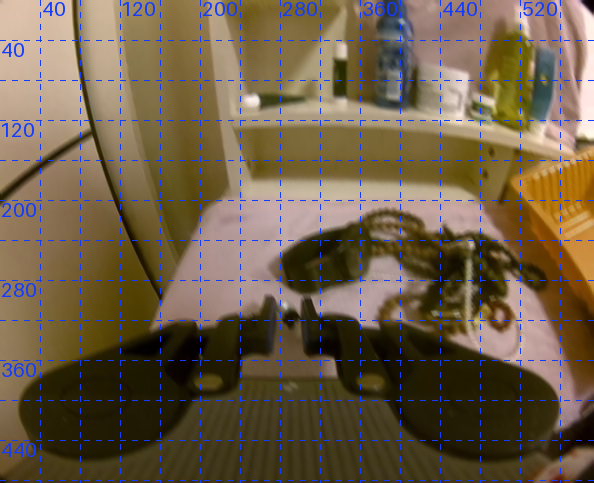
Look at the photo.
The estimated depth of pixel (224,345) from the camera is 8 cm.
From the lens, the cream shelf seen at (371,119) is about 24 cm away.
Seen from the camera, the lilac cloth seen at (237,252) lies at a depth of 23 cm.
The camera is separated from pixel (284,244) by 24 cm.
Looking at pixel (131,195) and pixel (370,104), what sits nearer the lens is pixel (370,104).
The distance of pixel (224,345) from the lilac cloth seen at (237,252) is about 15 cm.
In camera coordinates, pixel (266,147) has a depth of 36 cm.
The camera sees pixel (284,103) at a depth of 28 cm.
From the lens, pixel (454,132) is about 24 cm away.
